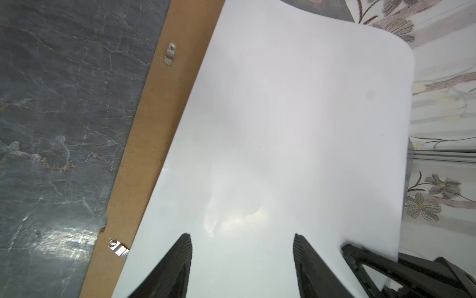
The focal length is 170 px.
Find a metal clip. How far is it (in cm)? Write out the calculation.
Position in the image: (171, 49)
Opposite edges: (167, 64), (173, 43)
Size in the image = √((173 - 167)² + (64 - 43)²) = 22 px
Physical size ≈ 2.4 cm
Distance = focal length · physical size / size in the image = 170 · 2.4 / 22 = 18.5 cm
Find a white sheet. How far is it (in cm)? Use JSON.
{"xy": [285, 160], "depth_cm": 20.2}
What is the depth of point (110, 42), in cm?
15.3
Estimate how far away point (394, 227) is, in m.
0.162
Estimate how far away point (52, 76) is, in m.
0.134
